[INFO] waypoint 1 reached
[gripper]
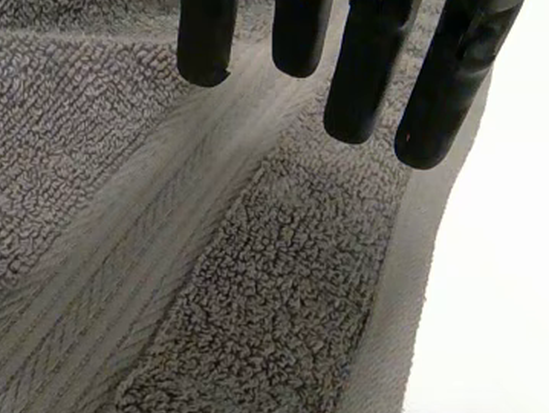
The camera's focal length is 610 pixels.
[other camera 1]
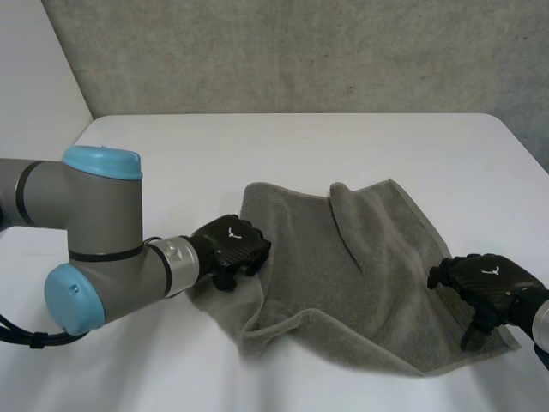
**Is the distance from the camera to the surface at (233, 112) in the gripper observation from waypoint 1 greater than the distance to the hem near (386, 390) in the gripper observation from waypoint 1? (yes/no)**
Yes.

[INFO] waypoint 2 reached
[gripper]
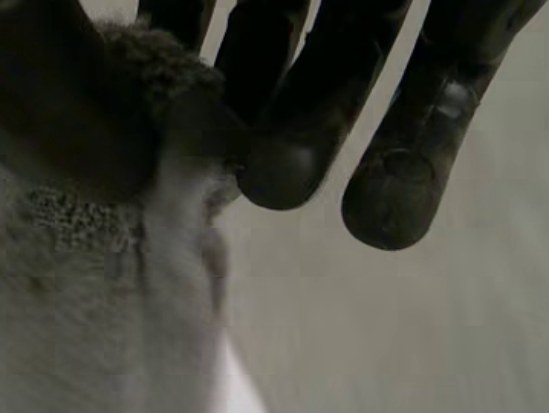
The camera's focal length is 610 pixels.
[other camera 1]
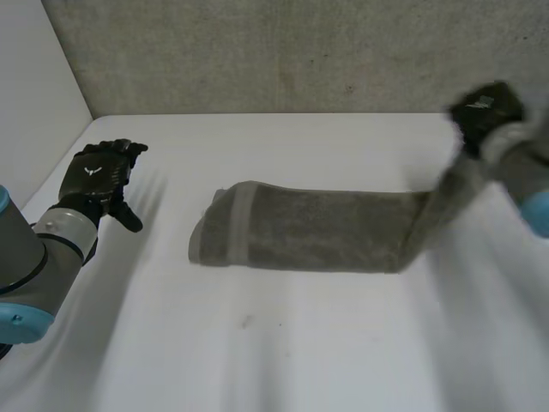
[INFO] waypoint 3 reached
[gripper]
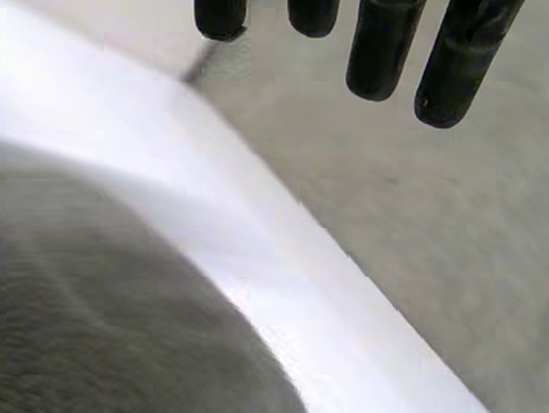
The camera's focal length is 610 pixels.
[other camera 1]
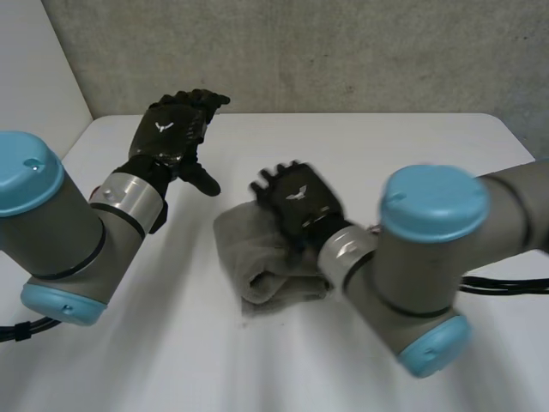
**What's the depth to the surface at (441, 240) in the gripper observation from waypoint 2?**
23 inches.

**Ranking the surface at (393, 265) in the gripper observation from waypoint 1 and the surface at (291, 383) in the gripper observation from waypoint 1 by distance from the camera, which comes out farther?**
The surface at (393, 265) in the gripper observation from waypoint 1.

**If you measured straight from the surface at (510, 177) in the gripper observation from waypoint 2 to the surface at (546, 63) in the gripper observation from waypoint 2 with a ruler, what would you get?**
4 inches.

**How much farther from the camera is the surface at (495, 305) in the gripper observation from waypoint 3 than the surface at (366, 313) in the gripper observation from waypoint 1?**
18 inches.

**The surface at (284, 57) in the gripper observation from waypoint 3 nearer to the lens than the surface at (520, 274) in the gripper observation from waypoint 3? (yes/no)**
No.

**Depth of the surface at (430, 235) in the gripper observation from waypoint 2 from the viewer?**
23 inches.

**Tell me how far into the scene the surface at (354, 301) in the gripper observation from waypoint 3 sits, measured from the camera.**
25 inches.

